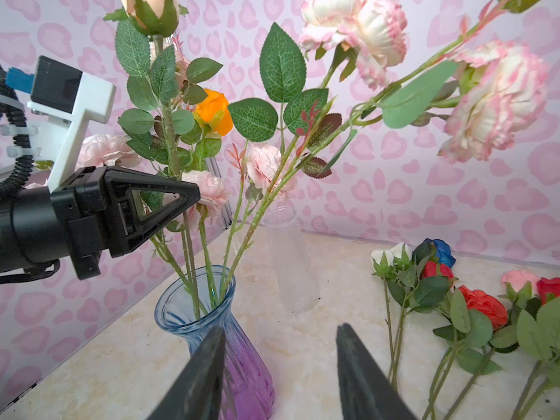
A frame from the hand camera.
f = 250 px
[request] If you scanned the image starting at its left edge, which would you reach last, the pale pink flower at (501, 105) or the vase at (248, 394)?
[reply] the pale pink flower
[request] If the image is rotated 180 degrees, which side of the vase does the pale pink flower at (501, 105) end up on: right or left?
[reply] left
[request] If a lamp at the camera lit two equally pale objects, which would get less light, the pale pink flower at (501, 105) or the vase?
[reply] the vase
[request] If the pale pink flower at (501, 105) and the vase were lined up directly in front of the lens without changing how far each is from it, which would be at least partly hidden, the vase or the pale pink flower at (501, 105)?
[reply] the vase
